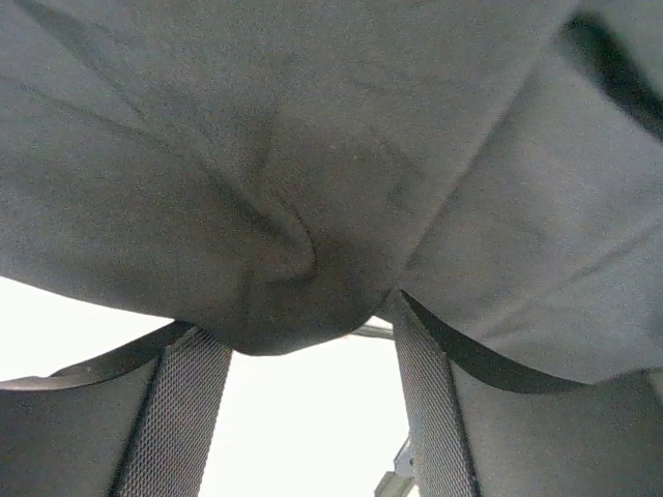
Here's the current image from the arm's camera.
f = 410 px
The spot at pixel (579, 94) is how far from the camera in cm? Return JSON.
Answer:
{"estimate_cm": 12.9}
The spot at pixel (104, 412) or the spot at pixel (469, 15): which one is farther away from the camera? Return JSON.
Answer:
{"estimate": "spot at pixel (469, 15)"}
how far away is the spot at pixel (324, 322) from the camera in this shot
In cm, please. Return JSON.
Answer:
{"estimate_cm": 14.5}
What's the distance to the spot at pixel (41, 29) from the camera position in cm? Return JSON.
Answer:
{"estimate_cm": 9.6}
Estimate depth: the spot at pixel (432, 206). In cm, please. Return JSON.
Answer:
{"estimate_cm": 14.0}
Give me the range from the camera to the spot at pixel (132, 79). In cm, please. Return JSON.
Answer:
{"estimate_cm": 10.4}
